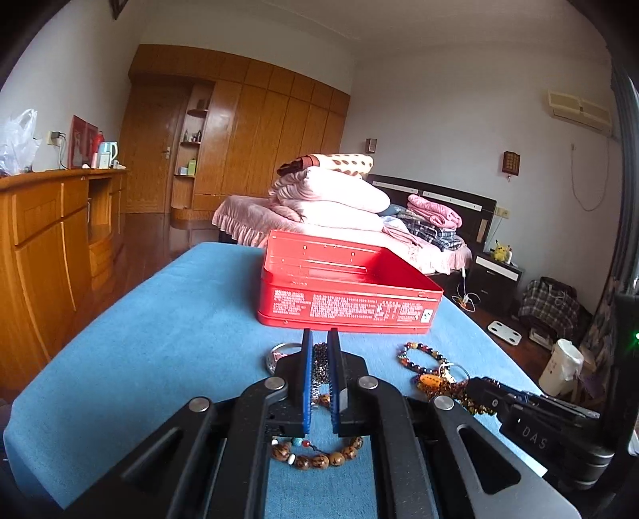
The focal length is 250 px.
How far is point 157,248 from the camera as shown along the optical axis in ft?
6.13

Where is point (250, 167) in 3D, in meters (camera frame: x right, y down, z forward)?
(-0.986, -1.495, 3.202)

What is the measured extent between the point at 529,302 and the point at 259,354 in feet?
7.59

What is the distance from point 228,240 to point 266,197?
5.466ft

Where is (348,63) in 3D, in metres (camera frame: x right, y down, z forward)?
(0.512, -3.742, 3.200)

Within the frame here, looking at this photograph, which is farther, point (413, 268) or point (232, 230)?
point (232, 230)

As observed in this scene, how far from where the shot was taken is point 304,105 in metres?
3.21

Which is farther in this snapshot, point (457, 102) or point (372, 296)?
point (457, 102)

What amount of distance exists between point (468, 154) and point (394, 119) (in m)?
1.29

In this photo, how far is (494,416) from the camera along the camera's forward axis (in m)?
0.17

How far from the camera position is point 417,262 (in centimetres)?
153.8

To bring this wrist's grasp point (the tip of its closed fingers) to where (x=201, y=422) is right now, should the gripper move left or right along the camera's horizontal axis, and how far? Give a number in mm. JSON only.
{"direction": "left", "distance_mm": 32}

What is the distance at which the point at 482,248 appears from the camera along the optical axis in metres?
2.12

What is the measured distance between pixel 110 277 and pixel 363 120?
3.90 m

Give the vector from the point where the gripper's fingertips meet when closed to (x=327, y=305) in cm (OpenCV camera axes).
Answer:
(0.9, 0.3, 15.0)

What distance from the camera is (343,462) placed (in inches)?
5.02

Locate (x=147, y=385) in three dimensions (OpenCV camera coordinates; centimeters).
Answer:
(-14.1, 9.3, 14.9)

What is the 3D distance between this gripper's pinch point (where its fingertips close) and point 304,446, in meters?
0.09

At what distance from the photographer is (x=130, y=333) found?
0.20 meters

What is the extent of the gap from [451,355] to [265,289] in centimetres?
25.1

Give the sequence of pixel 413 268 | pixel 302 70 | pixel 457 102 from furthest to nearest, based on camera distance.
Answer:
pixel 302 70
pixel 457 102
pixel 413 268

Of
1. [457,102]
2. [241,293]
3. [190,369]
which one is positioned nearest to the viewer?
[190,369]

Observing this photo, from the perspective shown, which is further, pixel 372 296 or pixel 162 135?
pixel 162 135

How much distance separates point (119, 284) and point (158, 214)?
2427 mm

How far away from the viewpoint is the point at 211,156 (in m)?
2.82

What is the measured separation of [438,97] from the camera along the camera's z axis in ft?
7.55

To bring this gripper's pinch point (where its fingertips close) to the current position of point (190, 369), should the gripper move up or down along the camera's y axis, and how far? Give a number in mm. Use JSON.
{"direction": "down", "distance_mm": 52}
